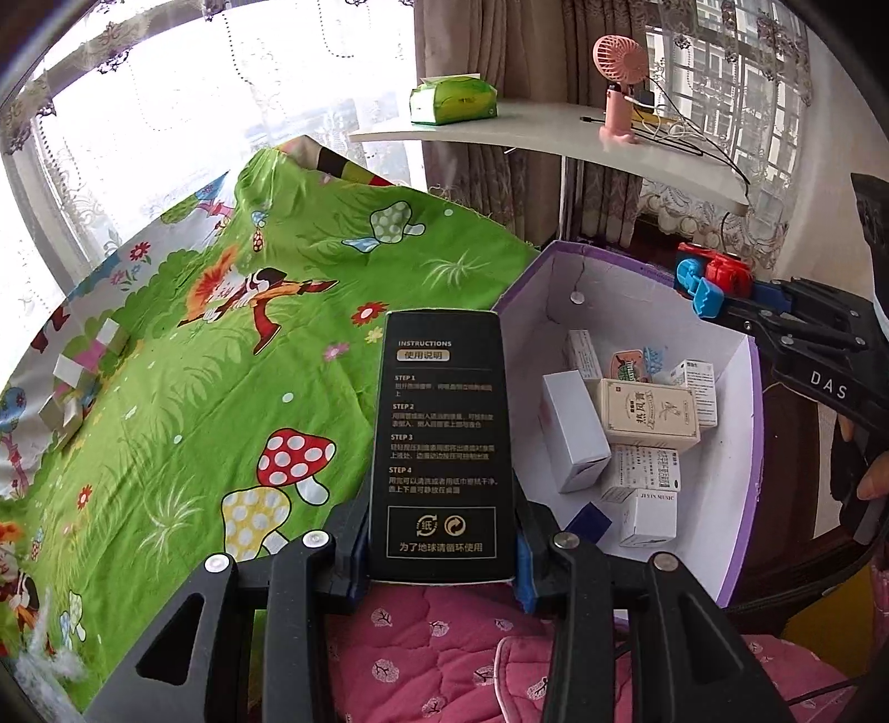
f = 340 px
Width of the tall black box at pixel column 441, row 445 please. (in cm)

The tall black box at pixel column 441, row 445: about 3.7 centimeters.

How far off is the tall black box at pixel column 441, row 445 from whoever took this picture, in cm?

Maybe 9.1 centimeters.

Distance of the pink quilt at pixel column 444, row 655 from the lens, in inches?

6.7 inches from the camera.

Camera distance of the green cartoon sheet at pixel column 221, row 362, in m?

Close to 0.299 meters.

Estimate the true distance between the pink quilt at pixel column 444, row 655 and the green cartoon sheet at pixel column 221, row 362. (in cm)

About 32.6 centimeters, straight-line.

